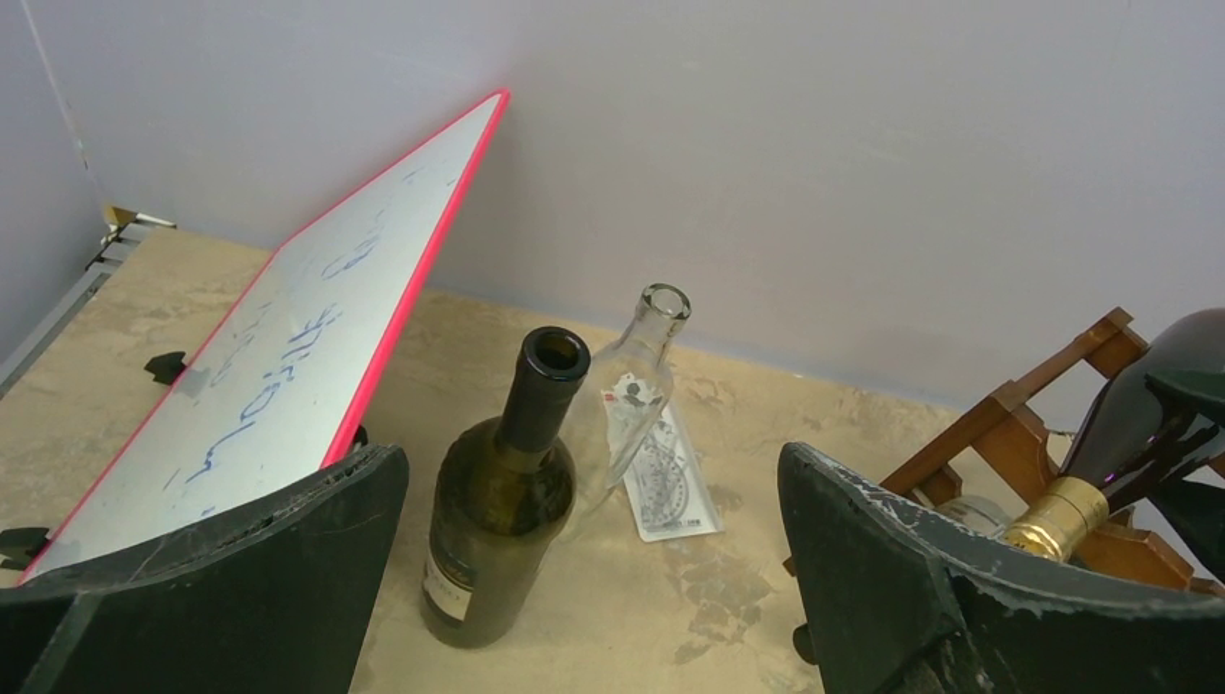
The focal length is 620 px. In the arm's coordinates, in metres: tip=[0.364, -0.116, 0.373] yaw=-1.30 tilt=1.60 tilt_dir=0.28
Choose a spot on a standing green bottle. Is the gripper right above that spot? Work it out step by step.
Standing green bottle: at (499, 506)
Going straight down, the gripper lands: below the image
Offset right in the image ≈ -0.005 m
Offset up in the image ≈ 0.076 m
Image right, in the arm's axes = (cos(yaw), sin(yaw)) = (cos(-1.30), sin(-1.30)) = (0.267, -0.964)
Image up, in the arm's axes = (-sin(yaw), cos(yaw)) = (0.964, 0.267)
Move = offset right × image right + offset up × image up = -0.005 × (0.267, -0.964) + 0.076 × (0.964, 0.267) = (0.072, 0.025) m
Goal = tip + move = (0.364, -0.116) + (0.072, 0.025) = (0.436, -0.091) m
Distance to move = √(0.072² + 0.025²) = 0.076 m
Lined up (within 0.02 m)? 0.076 ≥ 0.02, so no
